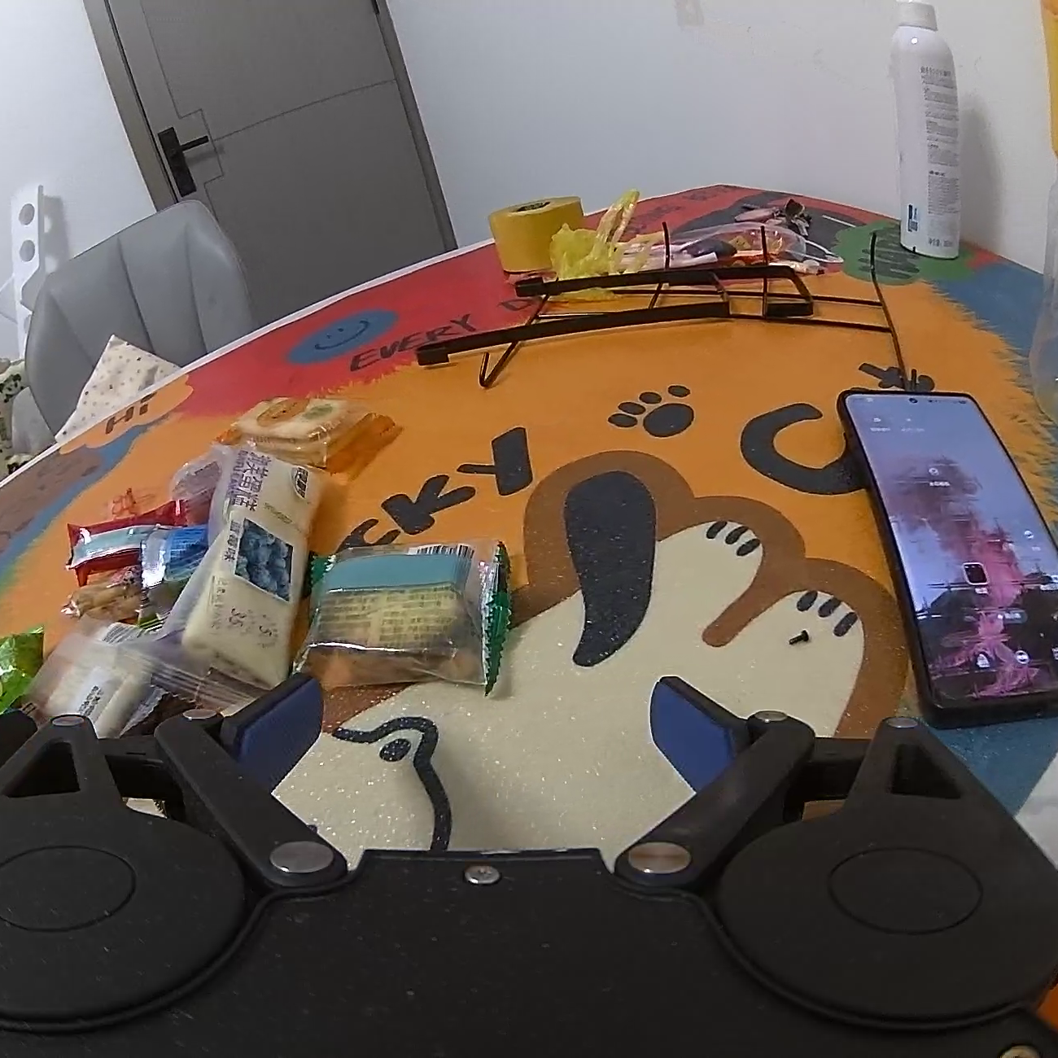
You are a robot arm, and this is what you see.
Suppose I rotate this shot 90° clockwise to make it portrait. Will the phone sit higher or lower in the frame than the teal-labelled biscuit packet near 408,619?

lower

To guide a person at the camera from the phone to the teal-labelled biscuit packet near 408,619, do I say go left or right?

left

